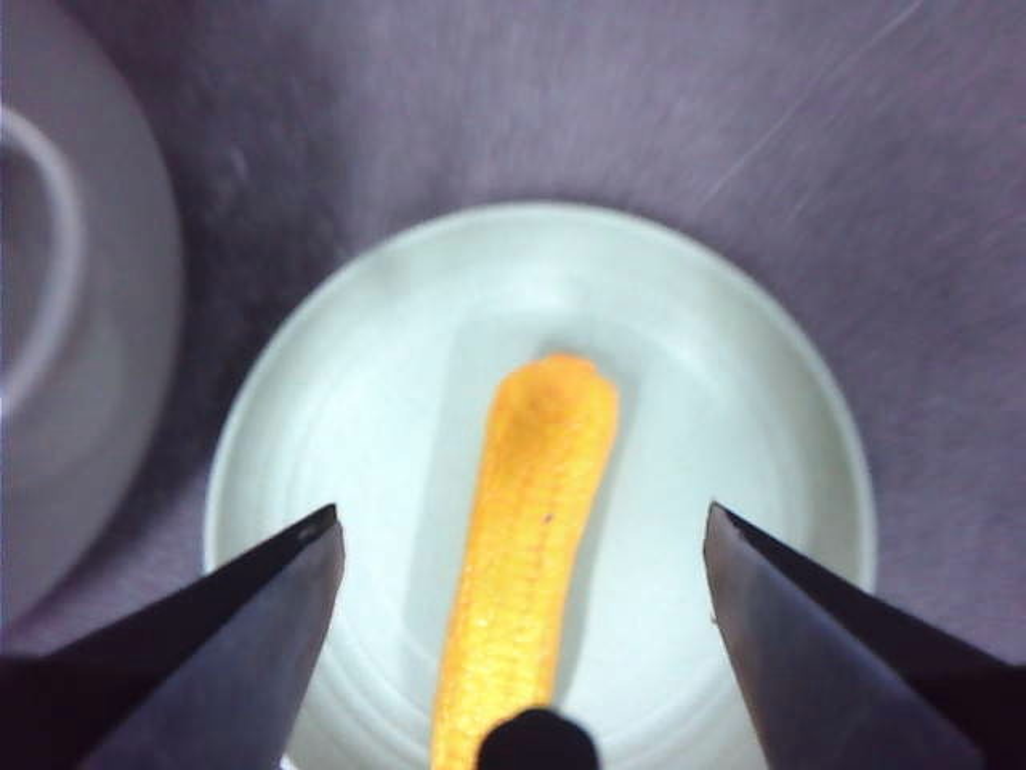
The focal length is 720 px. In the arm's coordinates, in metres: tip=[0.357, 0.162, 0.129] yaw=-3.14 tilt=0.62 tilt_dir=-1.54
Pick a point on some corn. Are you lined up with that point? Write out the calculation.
Corn: at (553, 408)
Where the gripper would land, going straight down: (527, 536)
Error right in the image ≈ 0.007 m
Error up in the image ≈ 0.036 m
Image right, in the arm's axes = (cos(yaw), sin(yaw)) = (cos(-3.14), sin(-3.14)) = (-1.000, -0.002)
Image up, in the arm's axes = (-sin(yaw), cos(yaw)) = (0.002, -1.000)
Move = error right × image right + error up × image up = 0.007 × (-1.000, -0.002) + 0.036 × (0.002, -1.000) = (-0.007, -0.036) m
Target = tip + move = (0.357, 0.162) + (-0.007, -0.036) = (0.350, 0.126) m
Distance to move = √((-0.007)² + (-0.036)²) = 0.037 m
Lined up (within 0.02 m)? 0.037 ≥ 0.02, so no
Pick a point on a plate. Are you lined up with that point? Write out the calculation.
Plate: at (361, 408)
Where the gripper would land, going straight down: (527, 536)
Error right in the image ≈ -0.057 m
Error up in the image ≈ 0.043 m
Image right, in the arm's axes = (cos(yaw), sin(yaw)) = (cos(-3.14), sin(-3.14)) = (-1.000, -0.002)
Image up, in the arm's axes = (-sin(yaw), cos(yaw)) = (0.002, -1.000)
Move = error right × image right + error up × image up = -0.057 × (-1.000, -0.002) + 0.043 × (0.002, -1.000) = (0.057, -0.043) m
Target = tip + move = (0.357, 0.162) + (0.057, -0.043) = (0.414, 0.119) m
Distance to move = √(0.057² + (-0.043)²) = 0.071 m
Lined up (within 0.02 m)? 0.071 ≥ 0.02, so no
